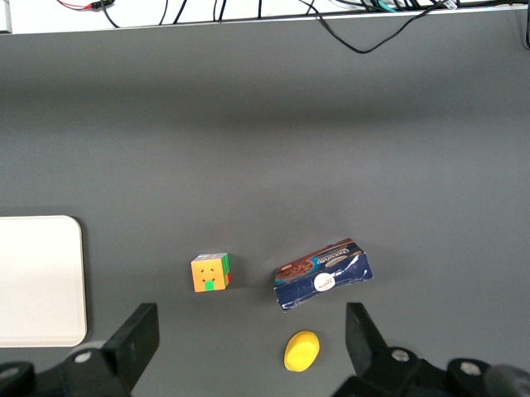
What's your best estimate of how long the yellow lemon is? 3.1 inches
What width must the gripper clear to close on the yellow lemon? 2.2 inches
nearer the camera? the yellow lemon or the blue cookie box the blue cookie box
